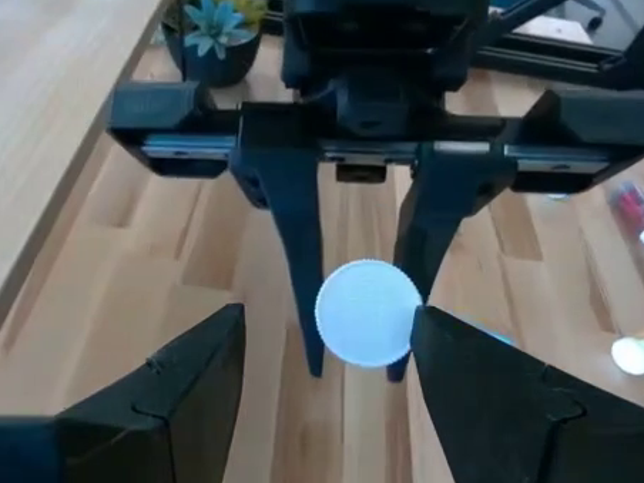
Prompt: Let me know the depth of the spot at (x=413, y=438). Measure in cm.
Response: 30.1 cm

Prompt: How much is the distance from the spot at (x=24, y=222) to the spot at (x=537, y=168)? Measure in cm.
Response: 20.3 cm

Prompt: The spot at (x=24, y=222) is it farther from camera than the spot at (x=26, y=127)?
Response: No

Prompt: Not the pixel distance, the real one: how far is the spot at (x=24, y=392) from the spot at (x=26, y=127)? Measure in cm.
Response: 16.6 cm

